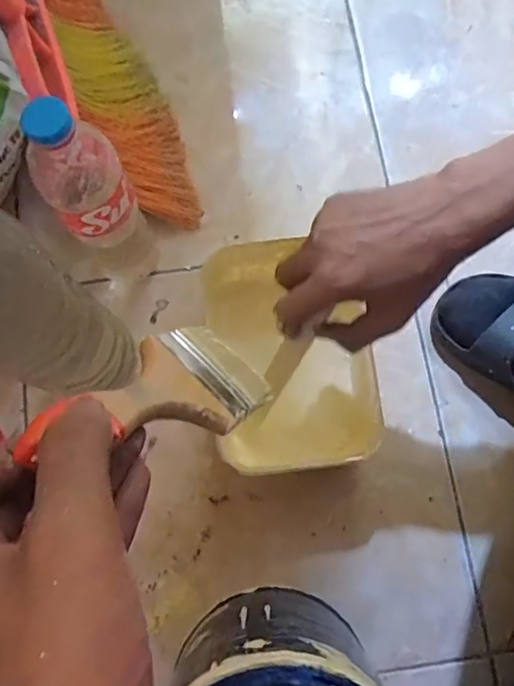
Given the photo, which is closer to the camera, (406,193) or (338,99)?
(406,193)

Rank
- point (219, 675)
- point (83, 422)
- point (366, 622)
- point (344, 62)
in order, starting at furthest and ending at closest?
point (344, 62)
point (366, 622)
point (219, 675)
point (83, 422)

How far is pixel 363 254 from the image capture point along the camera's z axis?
332 mm

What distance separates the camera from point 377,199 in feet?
1.135

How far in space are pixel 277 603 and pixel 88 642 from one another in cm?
37.9

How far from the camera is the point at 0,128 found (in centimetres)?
42.3

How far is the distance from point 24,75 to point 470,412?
505 millimetres

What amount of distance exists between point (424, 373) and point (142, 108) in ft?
1.349

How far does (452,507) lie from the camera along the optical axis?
1.613 feet

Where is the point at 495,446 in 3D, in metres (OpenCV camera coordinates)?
(0.230, 0.100, 0.509)

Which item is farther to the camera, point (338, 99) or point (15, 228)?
point (338, 99)

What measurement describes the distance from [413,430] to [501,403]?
0.088m

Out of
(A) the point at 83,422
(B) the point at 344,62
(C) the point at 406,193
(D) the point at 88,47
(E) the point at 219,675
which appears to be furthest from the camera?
(B) the point at 344,62

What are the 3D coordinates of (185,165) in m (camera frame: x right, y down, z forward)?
(-0.077, -0.192, 0.570)

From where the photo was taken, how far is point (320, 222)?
35.0 cm

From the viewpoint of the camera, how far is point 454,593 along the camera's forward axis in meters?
0.479

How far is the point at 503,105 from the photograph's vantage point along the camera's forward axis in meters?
0.592

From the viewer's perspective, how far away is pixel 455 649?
1.536ft

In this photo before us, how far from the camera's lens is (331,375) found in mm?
501

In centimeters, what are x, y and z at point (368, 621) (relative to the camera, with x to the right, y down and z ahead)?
(9.9, 24.7, 46.8)

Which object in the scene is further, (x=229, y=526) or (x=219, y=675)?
(x=229, y=526)

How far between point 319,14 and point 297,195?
0.243 m

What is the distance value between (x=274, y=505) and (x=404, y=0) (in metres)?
0.597
